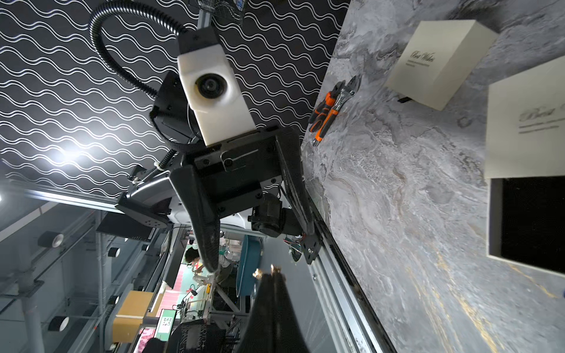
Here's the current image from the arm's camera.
Is the cream cardboard jewelry box at pixel [446, 49]'s width under 20 cm? (yes/no)
Yes
Camera-to-cream cardboard jewelry box at pixel [446, 49] range (cm)? Roughly is fine. Leave out the unit.
22
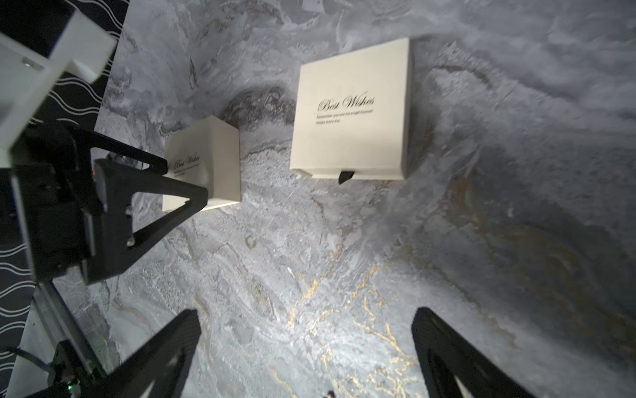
Is the cream drawer-style jewelry box at pixel [354, 87]'s width under 6 cm? (yes/no)
No
Camera-to-cream drawer-style jewelry box at pixel [354, 87] range (cm)? Roughly is fine. Leave out the unit.
15
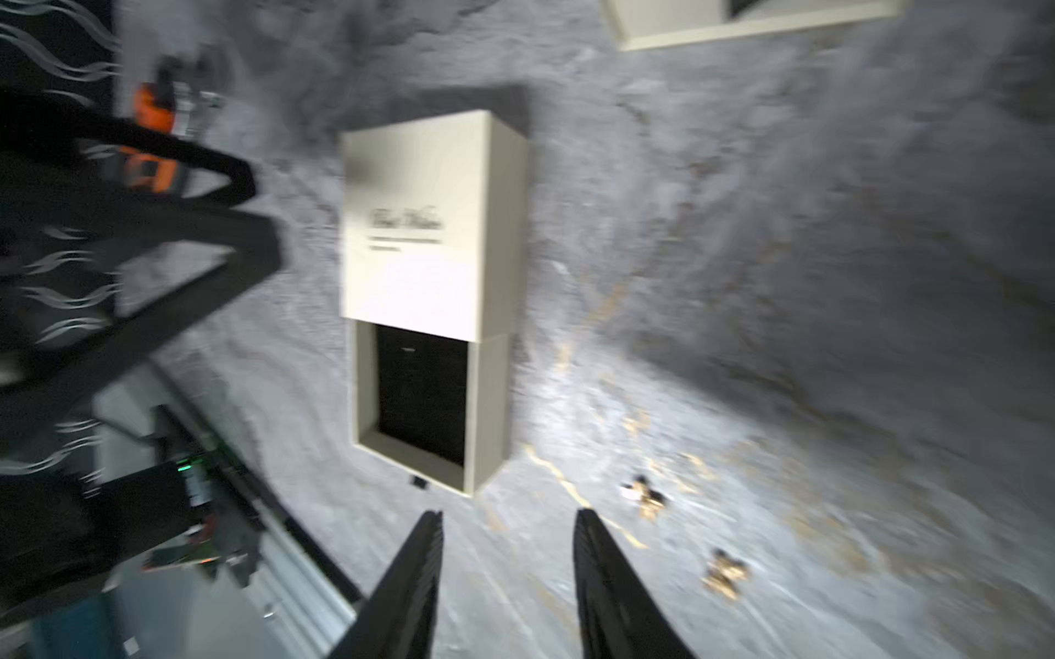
Camera-to-cream drawer-style jewelry box at pixel [434, 211] range (cm)? Roughly is fine. Leave out the unit.
15
